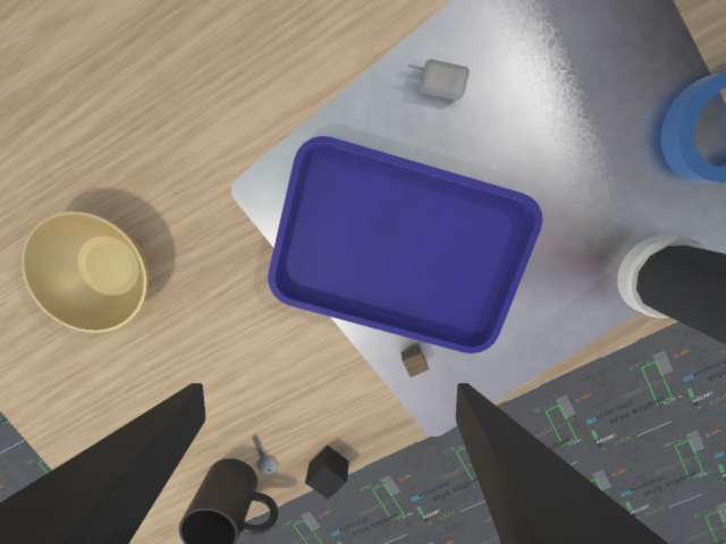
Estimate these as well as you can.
remaining TCP advance to the roll of tape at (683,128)	27.7 cm.
TCP approach offset of the tray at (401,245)	30.6 cm.
gripper lateral delta to the charger	Right: 8.5 cm.
offset from gripper axis to the roll of tape	Right: 31.8 cm, up: 12.0 cm.
the spot at (127,179) vert. offset from the gripper's centerline, wrist cam	Up: 7.3 cm.
the key left/right of gripper	Left.
